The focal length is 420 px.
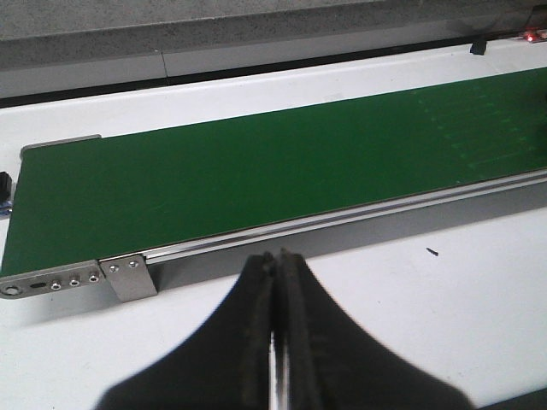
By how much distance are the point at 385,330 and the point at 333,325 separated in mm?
320

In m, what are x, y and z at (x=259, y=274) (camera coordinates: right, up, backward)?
(-0.004, -0.022, -0.106)

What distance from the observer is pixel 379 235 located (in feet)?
1.445

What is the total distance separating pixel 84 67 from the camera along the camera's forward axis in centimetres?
56.5

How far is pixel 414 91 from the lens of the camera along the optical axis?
1.589 feet

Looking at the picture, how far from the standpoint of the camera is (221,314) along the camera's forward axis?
0.280 feet

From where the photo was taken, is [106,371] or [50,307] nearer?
[106,371]

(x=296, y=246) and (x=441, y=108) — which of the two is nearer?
(x=296, y=246)

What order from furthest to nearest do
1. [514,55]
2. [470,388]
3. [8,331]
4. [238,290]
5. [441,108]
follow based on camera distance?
[514,55]
[441,108]
[8,331]
[470,388]
[238,290]

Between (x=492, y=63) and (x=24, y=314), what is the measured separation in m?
0.692

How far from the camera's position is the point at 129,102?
58.3 cm

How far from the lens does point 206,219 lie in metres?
0.366

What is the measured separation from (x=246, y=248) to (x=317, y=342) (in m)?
0.358

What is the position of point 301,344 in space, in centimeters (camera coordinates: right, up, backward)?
(0.5, -2.9, -7.6)

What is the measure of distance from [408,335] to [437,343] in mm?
24

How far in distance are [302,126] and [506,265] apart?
245 mm

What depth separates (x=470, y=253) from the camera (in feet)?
1.397

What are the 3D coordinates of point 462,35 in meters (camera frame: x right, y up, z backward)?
(0.306, 0.245, -0.687)

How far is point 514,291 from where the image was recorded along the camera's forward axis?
1.302 ft

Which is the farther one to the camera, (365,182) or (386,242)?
(386,242)

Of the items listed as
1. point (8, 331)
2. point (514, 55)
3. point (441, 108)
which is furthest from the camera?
point (514, 55)

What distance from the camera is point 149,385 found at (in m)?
0.061

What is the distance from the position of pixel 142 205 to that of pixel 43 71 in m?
0.307
